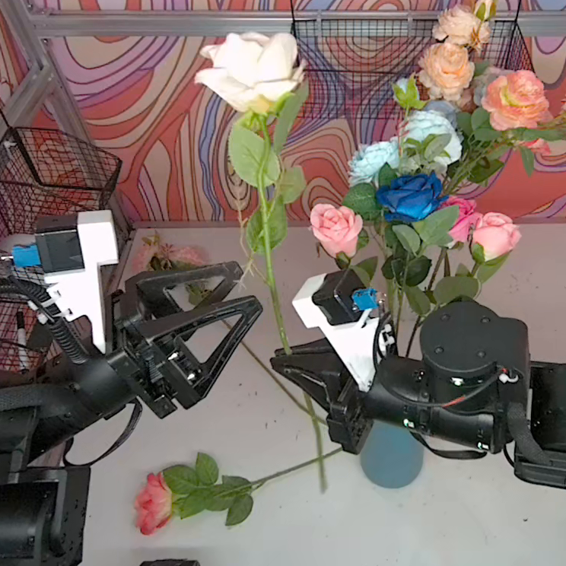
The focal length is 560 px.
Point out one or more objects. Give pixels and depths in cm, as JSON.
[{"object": "cream peach rose stem", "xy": [446, 67], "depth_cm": 72.3}, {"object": "pale blue white spray stem", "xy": [426, 138], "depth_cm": 63.6}, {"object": "blue artificial rose", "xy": [418, 212], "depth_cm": 58.8}, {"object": "large peach double rose stem", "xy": [516, 110], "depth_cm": 67.1}]
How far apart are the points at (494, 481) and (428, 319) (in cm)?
59.1
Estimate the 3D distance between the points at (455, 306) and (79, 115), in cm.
94.7
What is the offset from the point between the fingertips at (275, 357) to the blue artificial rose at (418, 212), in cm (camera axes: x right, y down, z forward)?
13.8, -14.1, 8.2
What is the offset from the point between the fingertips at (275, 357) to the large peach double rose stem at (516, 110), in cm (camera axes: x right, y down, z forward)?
26.4, -27.4, 16.4
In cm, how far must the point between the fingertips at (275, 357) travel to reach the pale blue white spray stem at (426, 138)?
30.5
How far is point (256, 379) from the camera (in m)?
0.982
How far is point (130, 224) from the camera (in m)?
1.258
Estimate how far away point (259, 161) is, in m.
0.434
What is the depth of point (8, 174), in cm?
82.0
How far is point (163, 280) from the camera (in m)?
0.442
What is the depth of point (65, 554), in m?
0.381
